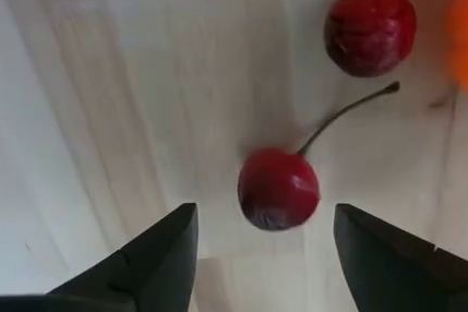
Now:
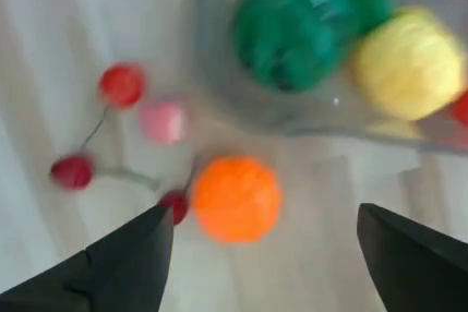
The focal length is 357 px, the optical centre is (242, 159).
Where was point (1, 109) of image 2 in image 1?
out of view
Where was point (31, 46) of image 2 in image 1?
out of view
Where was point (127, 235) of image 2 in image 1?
on the gripper
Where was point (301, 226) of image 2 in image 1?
out of view
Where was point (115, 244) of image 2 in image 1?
on the gripper
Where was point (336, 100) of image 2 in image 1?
out of view
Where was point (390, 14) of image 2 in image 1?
out of view
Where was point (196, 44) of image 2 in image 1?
out of view
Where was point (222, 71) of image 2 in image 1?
out of view
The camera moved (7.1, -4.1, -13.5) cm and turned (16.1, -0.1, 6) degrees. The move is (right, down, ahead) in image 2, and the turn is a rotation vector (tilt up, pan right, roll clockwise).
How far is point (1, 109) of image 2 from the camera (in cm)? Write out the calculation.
In image 1: out of view, so can't triangulate
Depth by eye ≈ 21.7 cm
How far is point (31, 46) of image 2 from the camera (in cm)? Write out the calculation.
In image 1: out of view, so can't triangulate
Depth by eye ≈ 21.0 cm
